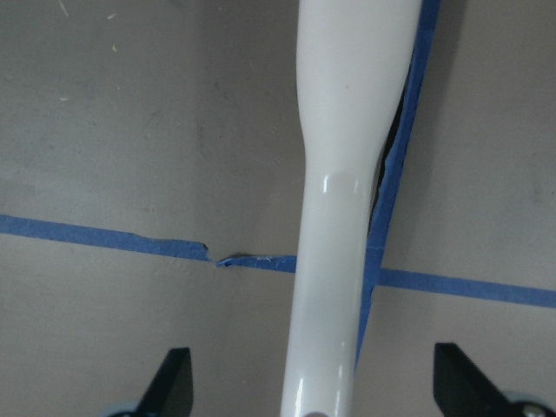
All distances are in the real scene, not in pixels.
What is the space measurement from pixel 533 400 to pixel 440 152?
6.17 inches

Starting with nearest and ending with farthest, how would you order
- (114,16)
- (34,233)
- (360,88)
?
(360,88), (114,16), (34,233)

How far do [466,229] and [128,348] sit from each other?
19.0 centimetres

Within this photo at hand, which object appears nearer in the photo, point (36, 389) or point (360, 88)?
point (360, 88)

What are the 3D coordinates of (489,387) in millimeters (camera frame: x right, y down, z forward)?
(59, 50, 113)

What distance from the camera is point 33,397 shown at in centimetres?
23.5

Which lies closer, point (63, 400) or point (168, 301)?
point (168, 301)

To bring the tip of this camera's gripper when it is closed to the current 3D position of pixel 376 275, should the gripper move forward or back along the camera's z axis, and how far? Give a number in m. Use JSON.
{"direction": "forward", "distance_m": 0.045}

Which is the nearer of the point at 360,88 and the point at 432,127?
the point at 360,88

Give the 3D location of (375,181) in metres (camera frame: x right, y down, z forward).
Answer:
(0.046, -0.014, 0.191)

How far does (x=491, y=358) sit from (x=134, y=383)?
7.87 inches

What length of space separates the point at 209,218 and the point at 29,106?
0.319 feet

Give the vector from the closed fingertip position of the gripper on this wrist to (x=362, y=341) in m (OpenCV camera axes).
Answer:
(0.033, 0.014, 0.058)

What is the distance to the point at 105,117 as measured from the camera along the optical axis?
18.6 centimetres

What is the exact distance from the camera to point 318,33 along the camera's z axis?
0.414ft

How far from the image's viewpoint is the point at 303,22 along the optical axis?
12.8 cm

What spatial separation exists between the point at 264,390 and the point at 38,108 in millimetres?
187

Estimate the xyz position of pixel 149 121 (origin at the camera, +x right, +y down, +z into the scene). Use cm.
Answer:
(-6.0, -4.1, 18.6)

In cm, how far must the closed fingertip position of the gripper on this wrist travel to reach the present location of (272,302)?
5.5

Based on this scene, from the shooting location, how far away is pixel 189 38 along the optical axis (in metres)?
0.175

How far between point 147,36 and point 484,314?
21.4 cm

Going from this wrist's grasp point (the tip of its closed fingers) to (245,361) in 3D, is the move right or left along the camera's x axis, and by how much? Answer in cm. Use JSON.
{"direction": "left", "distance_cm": 3.1}

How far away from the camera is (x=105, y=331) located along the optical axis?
8.66 inches

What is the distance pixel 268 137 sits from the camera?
0.187 meters

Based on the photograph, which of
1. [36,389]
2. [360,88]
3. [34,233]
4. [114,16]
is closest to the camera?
[360,88]

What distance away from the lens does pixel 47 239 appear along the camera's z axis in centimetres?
20.5

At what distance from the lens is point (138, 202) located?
0.649 ft
